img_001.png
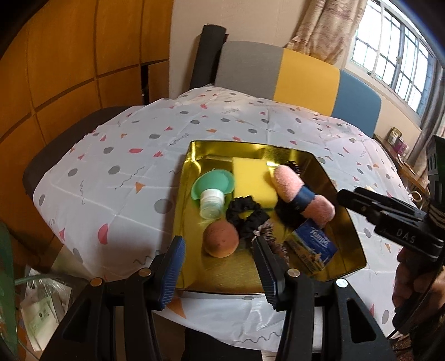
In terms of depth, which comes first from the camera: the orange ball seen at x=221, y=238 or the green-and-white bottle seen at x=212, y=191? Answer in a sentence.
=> It looks like the orange ball is nearer.
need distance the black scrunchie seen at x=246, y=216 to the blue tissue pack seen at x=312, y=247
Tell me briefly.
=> About 10.7 cm, straight-line.
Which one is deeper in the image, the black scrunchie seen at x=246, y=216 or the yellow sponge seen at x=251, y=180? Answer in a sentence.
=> That would be the yellow sponge.
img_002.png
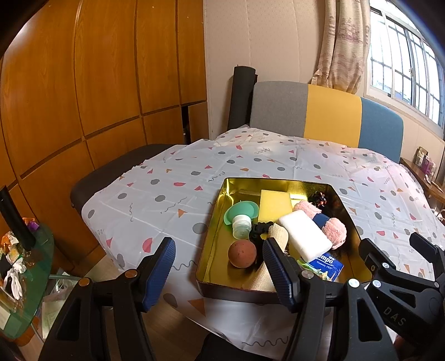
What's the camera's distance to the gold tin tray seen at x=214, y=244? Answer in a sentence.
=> The gold tin tray seen at x=214, y=244 sits about 30.8 cm away.
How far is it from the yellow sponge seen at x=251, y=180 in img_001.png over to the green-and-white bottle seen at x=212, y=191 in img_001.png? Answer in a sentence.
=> I'd say 7.0 cm.
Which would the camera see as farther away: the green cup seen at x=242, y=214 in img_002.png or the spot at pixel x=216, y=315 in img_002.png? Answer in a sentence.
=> The green cup seen at x=242, y=214 in img_002.png, it's more distant.
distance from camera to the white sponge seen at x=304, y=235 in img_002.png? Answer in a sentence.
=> The depth is 24.7 cm.
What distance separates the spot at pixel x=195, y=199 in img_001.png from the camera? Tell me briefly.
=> Depth: 27.8 cm.
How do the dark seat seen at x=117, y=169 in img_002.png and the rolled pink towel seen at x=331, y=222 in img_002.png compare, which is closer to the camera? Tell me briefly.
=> The rolled pink towel, by the look of it.
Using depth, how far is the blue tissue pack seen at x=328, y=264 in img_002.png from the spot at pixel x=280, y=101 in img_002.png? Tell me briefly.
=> Straight line: 104.5 cm.
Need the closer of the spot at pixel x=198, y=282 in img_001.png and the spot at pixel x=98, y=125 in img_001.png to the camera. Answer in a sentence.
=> The spot at pixel x=198, y=282 in img_001.png is closer to the camera.
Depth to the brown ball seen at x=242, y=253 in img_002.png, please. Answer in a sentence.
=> It's roughly 23.1 cm from the lens.
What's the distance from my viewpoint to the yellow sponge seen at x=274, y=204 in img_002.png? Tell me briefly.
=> Looks like 33.7 cm.
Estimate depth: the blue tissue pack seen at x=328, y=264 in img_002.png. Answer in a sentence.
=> The blue tissue pack seen at x=328, y=264 in img_002.png sits about 21.3 cm away.
